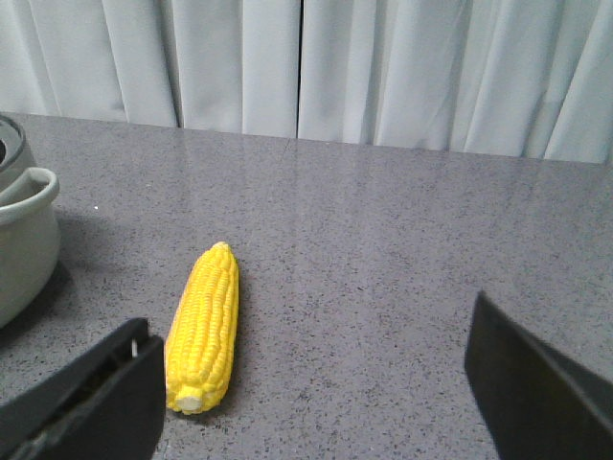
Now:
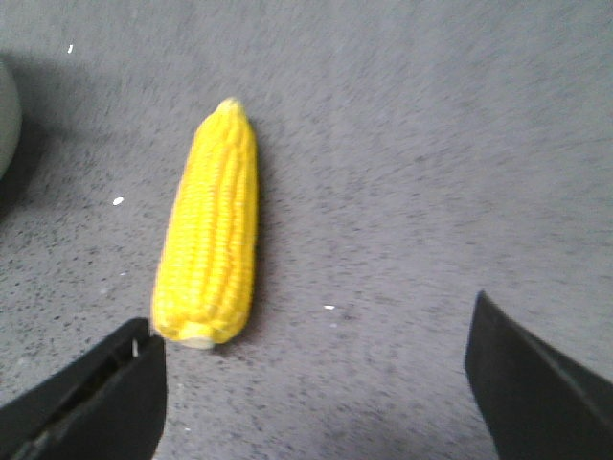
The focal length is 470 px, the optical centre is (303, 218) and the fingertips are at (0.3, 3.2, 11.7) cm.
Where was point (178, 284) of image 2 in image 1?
[179, 356]
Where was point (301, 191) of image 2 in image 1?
[271, 308]
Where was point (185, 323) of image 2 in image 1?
[182, 386]
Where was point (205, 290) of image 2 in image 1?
[200, 360]
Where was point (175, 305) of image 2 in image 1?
[176, 370]
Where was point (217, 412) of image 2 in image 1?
out of view
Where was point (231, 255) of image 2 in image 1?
[219, 339]
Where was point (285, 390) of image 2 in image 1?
[252, 448]
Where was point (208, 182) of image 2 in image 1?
[204, 291]
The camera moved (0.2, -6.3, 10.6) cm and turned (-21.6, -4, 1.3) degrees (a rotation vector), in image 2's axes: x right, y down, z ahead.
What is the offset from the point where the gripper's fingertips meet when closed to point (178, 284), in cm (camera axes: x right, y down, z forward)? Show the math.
Same point in image 1: (179, 356)
Lens distortion: small
Without the rotation = (179, 356) rotated by (21.6, 4, -1.3) degrees = (219, 176)
Disparity in y = 176 - 284 = -108 px
Pixels from centre = 176 - 218 = -42 px
Depth = (focal length * move down - pixels from centre * move ahead) / disparity = (470 * (-6.3) - (-42) * 10.6) / (-108) = (-2961 - (-445.2)) / (-108) = -2515.8 / (-108) = 23.3 cm
Right of the camera = (x - centre x) * depth / focal length = (178 - 303) * 23.3 / 470 = -6.2 cm
Down from the camera = (y - centre y) * depth / focal length = (284 - 218) * 23.3 / 470 = 3.3 cm
From the fingertips = (right, down, depth) - fingertips = (-6.2, 3.3, 23.3) - (0.3, 3.2, 11.7) = (-6.5, 0.1, 11.6) cm
Would the fingertips close on that exact spot? no
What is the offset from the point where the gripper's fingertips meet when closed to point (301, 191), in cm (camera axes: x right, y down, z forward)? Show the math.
Same point in image 1: (271, 308)
Lens distortion: small
Without the rotation = (271, 308) rotated by (21.6, 4, -1.3) degrees = (304, 129)
Disparity in y = 129 - 191 = -62 px
Pixels from centre = 129 - 218 = -89 px
Depth = (focal length * move down - pixels from centre * move ahead) / disparity = (470 * (-6.3) - (-89) * 10.6) / (-62) = (-2961 - (-943.4)) / (-62) = -2017.6 / (-62) = 32.5 cm
Right of the camera = (x - centre x) * depth / focal length = (301 - 303) * 32.5 / 470 = -0.1 cm
Down from the camera = (y - centre y) * depth / focal length = (191 - 218) * 32.5 / 470 = -1.9 cm
From the fingertips = (right, down, depth) - fingertips = (-0.1, -1.9, 32.5) - (0.3, 3.2, 11.7) = (-0.4, -5.1, 20.8) cm
Would the fingertips close on that exact spot? no
